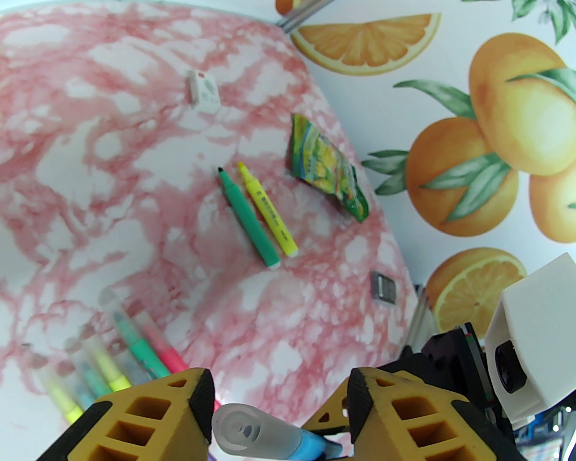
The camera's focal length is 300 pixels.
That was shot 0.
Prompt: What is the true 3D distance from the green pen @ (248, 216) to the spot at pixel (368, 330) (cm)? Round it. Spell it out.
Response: twenty-seven centimetres

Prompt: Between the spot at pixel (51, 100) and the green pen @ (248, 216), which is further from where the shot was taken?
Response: the green pen @ (248, 216)

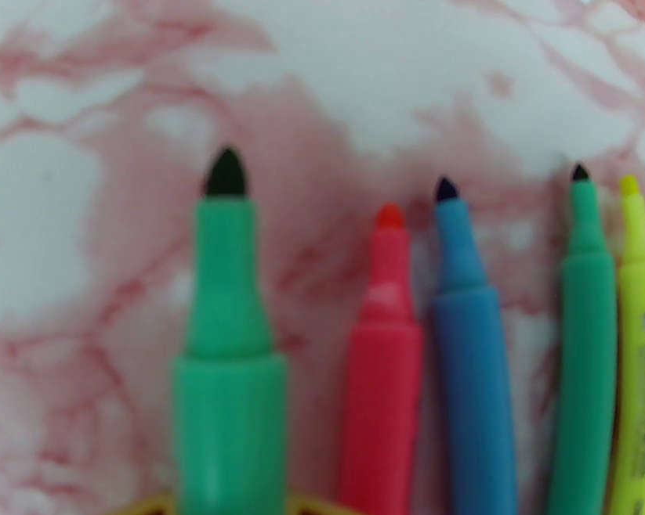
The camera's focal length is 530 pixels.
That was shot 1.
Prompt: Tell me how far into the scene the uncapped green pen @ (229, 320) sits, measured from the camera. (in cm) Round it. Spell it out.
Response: six centimetres

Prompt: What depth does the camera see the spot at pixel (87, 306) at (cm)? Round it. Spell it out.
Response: ten centimetres

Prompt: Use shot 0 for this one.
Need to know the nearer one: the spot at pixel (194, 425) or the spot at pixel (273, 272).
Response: the spot at pixel (194, 425)

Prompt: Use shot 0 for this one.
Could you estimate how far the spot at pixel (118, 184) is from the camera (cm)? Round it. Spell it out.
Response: twenty-three centimetres

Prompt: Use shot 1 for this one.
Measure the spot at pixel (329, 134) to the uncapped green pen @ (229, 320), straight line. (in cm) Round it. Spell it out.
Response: seven centimetres

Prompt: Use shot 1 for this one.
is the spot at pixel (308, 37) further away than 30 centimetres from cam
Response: no

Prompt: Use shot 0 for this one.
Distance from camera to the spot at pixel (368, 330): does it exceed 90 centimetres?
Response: no

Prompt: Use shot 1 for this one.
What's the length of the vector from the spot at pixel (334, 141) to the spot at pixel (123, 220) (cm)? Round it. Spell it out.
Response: five centimetres

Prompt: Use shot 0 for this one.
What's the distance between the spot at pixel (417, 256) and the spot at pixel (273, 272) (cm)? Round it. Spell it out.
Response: forty-nine centimetres

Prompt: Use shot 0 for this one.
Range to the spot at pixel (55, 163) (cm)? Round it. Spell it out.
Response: nineteen centimetres

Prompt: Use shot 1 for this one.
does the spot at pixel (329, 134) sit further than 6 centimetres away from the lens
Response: yes

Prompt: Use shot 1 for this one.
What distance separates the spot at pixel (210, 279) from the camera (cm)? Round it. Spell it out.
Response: six centimetres

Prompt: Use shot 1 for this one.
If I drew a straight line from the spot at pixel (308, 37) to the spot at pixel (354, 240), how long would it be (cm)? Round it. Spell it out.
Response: five centimetres

